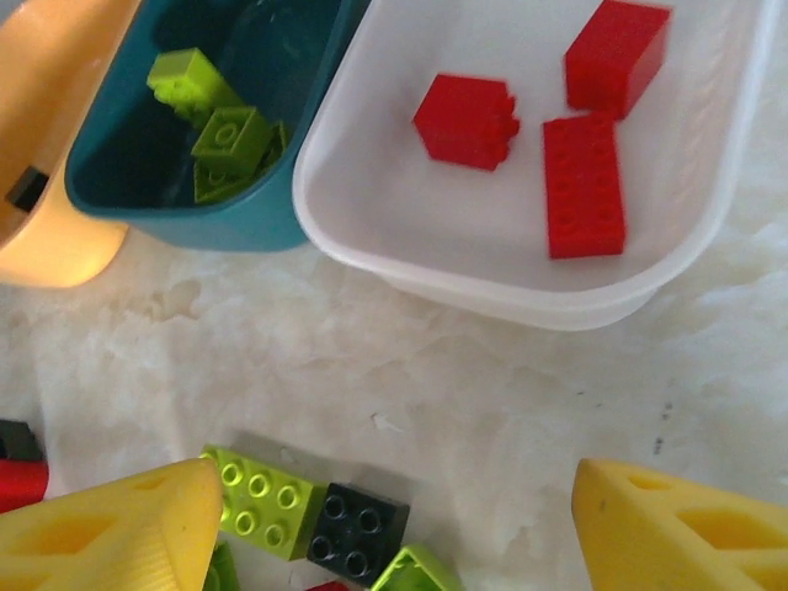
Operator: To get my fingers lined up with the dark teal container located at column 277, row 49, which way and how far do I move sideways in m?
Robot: left: 0.084
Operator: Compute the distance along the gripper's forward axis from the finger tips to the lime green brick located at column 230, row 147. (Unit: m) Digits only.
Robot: 0.207
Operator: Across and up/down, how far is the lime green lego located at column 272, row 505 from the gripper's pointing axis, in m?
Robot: left: 0.053 and down: 0.097
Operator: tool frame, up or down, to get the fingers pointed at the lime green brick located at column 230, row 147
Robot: up
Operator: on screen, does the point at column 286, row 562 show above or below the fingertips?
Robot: Below
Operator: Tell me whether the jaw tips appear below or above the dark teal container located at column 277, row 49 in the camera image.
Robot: Below
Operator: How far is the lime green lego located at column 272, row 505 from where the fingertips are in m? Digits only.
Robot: 0.137
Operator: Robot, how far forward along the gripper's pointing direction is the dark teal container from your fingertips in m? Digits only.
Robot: 0.327
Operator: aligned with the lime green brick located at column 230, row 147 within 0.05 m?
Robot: No
